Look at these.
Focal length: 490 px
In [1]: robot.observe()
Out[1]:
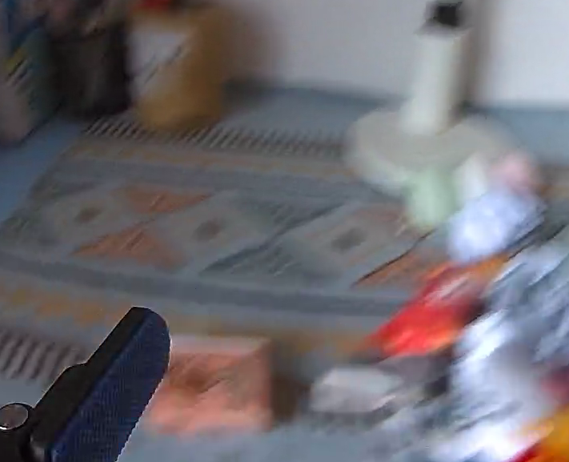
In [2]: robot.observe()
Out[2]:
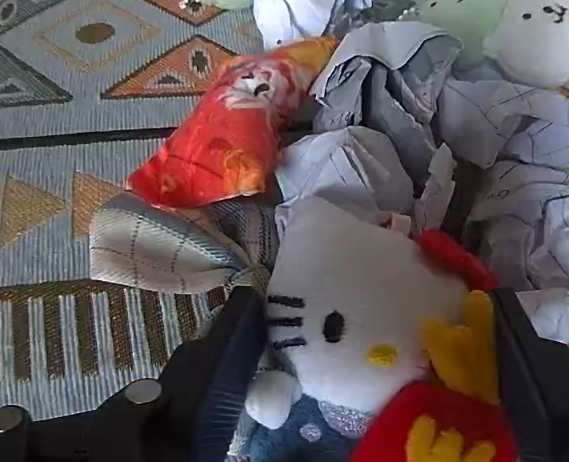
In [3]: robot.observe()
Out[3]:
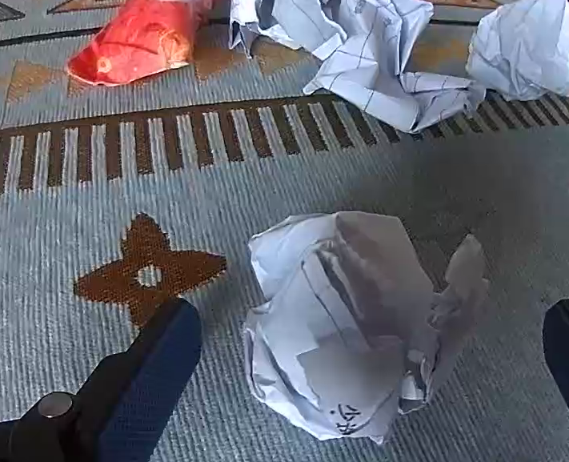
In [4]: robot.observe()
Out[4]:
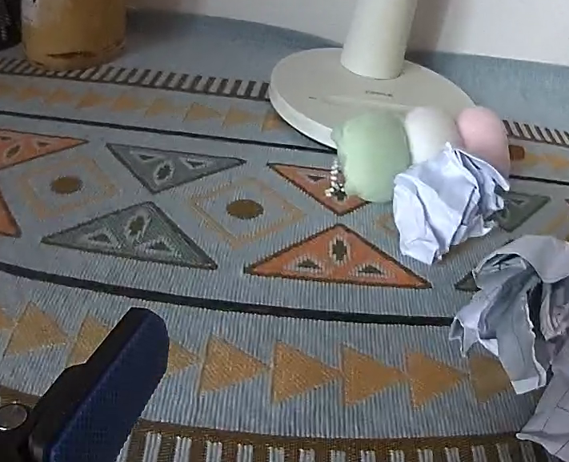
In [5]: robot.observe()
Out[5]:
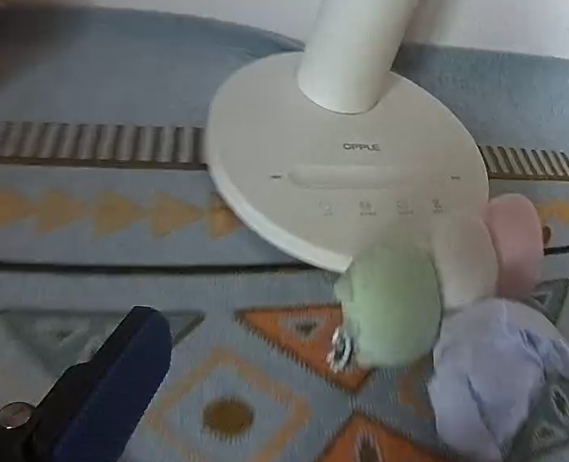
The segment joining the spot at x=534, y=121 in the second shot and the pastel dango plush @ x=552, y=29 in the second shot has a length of 0.046 m.
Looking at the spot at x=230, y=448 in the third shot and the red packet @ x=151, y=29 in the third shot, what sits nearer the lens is the spot at x=230, y=448 in the third shot.
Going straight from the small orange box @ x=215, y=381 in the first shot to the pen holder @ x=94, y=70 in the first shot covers 0.371 m.
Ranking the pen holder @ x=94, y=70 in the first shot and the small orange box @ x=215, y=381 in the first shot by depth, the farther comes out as the pen holder.
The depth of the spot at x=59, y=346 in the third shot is 0.121 m.
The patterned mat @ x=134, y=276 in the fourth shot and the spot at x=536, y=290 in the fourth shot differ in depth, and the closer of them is the spot at x=536, y=290 in the fourth shot.
